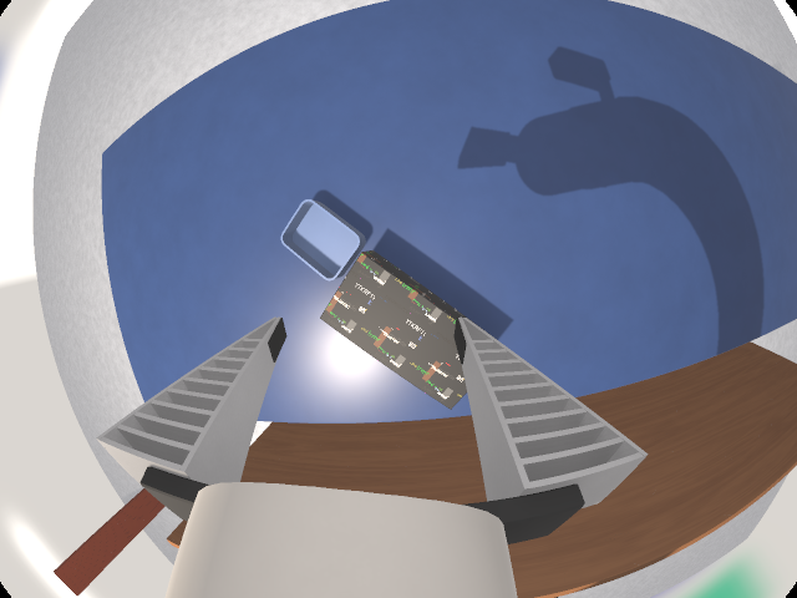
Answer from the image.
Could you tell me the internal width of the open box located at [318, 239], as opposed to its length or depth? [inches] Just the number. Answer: 2.1
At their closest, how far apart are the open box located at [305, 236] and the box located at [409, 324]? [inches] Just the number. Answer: 0.4
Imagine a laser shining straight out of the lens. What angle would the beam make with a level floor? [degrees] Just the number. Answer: 76
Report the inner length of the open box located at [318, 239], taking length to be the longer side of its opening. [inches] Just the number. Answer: 2.9
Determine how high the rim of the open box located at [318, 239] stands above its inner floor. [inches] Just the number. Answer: 0.9
